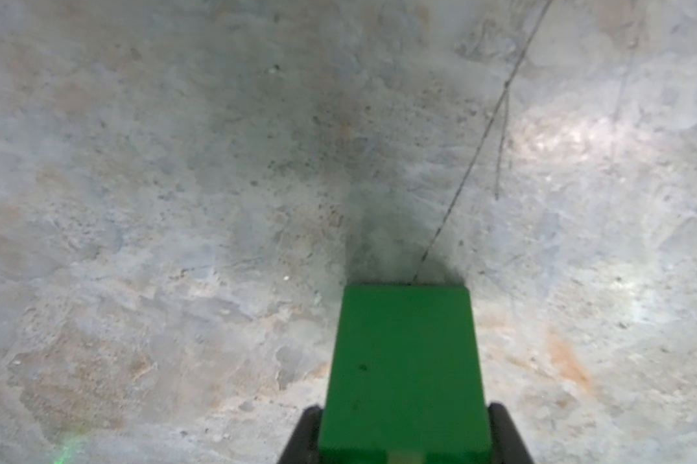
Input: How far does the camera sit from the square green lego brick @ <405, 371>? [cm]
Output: approximately 9.2 cm
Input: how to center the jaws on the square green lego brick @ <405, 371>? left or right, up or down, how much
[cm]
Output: 0.0 cm to the right; 1.2 cm up
